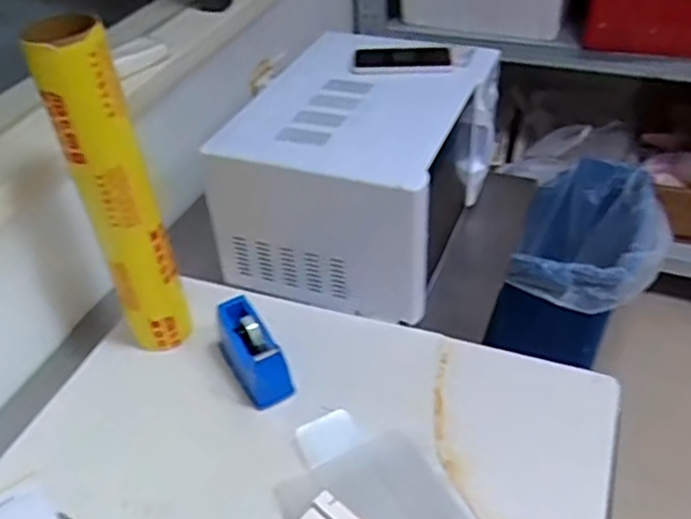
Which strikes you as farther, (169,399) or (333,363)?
(333,363)

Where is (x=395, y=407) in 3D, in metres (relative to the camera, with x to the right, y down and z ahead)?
(0.081, 0.238, 1.091)

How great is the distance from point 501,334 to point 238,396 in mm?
883

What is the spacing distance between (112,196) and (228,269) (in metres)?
0.281

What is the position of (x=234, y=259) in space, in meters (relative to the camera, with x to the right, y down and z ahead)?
(-0.172, 0.001, 1.052)

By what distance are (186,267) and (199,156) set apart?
8.44 inches

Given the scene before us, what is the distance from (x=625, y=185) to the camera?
171.6cm

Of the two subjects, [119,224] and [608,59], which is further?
[608,59]

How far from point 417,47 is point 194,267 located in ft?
1.736

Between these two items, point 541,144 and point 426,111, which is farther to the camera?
point 541,144

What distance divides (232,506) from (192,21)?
93.9 cm

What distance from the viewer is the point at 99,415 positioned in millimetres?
906

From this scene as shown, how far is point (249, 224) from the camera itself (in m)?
1.002

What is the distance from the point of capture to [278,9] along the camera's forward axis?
5.042 feet

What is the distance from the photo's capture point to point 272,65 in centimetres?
147.8

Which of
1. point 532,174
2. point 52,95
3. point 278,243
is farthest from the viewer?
point 532,174

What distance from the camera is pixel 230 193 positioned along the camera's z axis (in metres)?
0.981

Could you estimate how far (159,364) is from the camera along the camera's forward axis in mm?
969

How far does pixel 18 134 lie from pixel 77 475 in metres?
0.471

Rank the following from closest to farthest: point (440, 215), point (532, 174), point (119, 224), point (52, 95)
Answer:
point (52, 95), point (119, 224), point (440, 215), point (532, 174)

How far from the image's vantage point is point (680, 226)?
1.966m

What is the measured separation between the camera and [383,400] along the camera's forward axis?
1.090 m

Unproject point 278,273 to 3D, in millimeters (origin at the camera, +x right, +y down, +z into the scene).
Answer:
(-102, 22, 1034)
